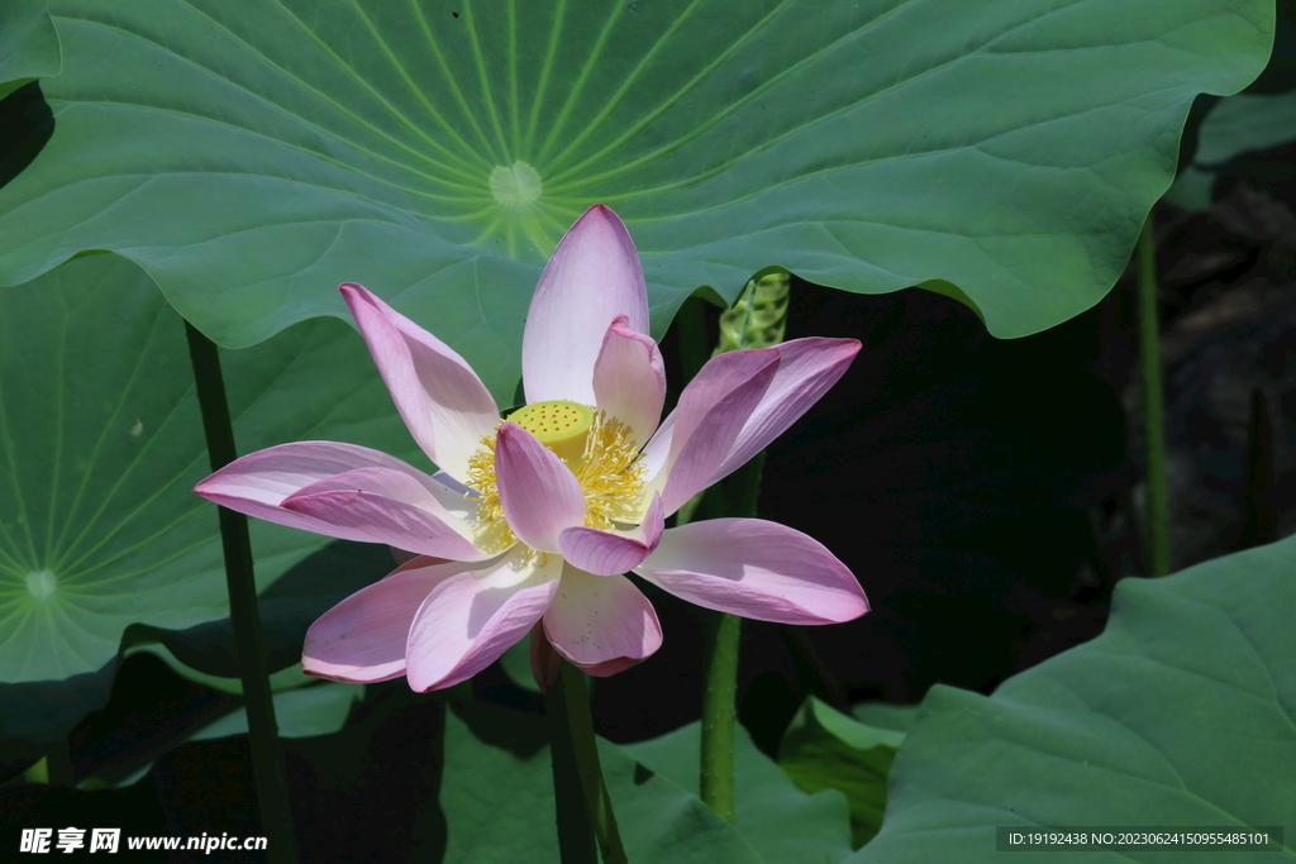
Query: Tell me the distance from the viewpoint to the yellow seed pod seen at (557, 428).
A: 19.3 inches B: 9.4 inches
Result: A
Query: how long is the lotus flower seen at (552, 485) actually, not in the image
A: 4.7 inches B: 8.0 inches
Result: B
